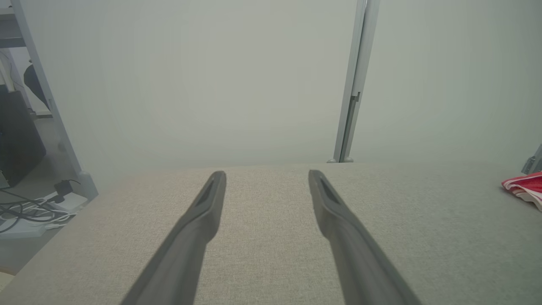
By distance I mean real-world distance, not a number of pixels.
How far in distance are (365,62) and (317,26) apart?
7.93 inches

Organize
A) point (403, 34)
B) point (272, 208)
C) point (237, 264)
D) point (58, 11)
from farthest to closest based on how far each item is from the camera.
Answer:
point (403, 34)
point (58, 11)
point (272, 208)
point (237, 264)

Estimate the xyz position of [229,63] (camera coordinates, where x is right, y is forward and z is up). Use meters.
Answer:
(-0.118, 0.616, 0.249)

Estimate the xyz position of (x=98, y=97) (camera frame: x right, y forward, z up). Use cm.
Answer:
(-49.5, 59.1, 14.6)

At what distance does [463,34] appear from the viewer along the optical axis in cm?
64.1

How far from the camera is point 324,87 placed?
0.68m

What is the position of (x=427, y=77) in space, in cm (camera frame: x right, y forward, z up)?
(54.5, 70.0, 24.4)

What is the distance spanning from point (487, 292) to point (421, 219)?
0.12m

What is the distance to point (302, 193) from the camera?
1.294 ft

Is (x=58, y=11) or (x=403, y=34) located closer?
(x=58, y=11)

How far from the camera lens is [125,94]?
0.60 meters

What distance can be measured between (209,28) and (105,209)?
49.7 cm

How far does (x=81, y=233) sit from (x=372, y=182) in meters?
0.53

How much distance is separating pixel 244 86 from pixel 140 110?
1.070 ft

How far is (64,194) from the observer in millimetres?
1017

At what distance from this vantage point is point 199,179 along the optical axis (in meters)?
0.46

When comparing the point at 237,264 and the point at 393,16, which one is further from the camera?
the point at 393,16

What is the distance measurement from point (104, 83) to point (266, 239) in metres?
0.63

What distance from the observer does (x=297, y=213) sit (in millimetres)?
342

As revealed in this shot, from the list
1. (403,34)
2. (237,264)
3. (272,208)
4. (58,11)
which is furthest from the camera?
(403,34)

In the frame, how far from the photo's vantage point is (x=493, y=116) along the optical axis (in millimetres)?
771

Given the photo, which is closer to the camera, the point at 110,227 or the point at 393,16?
the point at 110,227

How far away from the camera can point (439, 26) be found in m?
0.63
